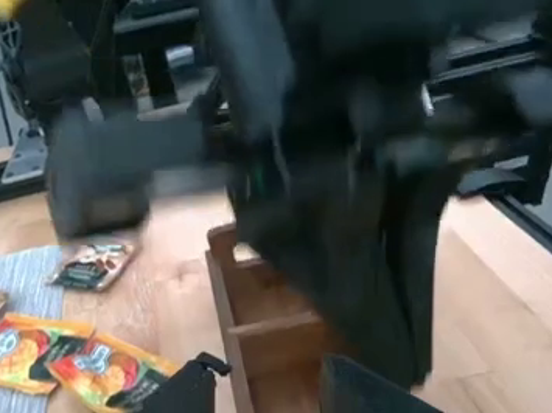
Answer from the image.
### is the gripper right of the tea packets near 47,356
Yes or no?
yes

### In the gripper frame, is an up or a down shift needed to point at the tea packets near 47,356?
It's down in the gripper's frame.

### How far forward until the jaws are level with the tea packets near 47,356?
About 21.6 centimeters, forward only.

